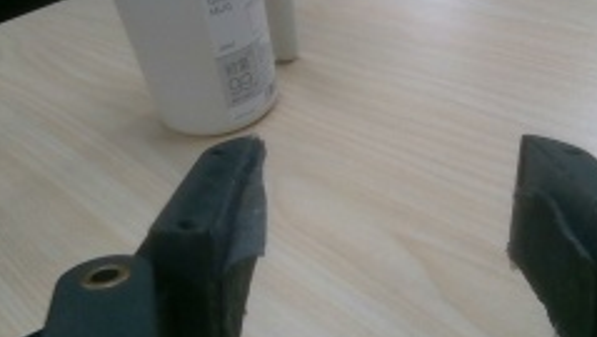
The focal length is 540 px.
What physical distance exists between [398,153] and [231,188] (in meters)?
0.19

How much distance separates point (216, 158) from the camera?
9.5 centimetres

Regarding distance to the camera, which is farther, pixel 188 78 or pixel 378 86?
pixel 378 86

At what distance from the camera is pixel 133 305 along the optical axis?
64 millimetres

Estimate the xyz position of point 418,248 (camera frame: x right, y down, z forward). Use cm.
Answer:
(4.8, 3.2, 21.4)

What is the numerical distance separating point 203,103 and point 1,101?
0.551ft

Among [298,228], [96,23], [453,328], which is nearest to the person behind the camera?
[453,328]

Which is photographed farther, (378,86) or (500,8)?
(500,8)

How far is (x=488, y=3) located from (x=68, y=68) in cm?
30.7

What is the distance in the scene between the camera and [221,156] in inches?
3.76

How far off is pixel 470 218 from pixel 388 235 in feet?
0.12

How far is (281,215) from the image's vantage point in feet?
0.79

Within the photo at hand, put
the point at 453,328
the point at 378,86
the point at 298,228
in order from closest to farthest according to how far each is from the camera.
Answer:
1. the point at 453,328
2. the point at 298,228
3. the point at 378,86

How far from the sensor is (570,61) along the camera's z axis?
30.9 centimetres

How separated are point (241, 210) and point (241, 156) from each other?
1.3 centimetres

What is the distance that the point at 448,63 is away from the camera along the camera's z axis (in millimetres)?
326

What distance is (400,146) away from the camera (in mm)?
268

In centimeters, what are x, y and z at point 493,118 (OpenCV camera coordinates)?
(10.2, -2.6, 27.6)

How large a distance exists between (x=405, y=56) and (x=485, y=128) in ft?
0.30

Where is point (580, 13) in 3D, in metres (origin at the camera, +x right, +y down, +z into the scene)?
(0.196, -0.107, 0.357)

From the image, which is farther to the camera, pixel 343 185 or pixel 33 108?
pixel 33 108

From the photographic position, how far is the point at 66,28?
45.3 centimetres

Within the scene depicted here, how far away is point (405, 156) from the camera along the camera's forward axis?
0.858ft
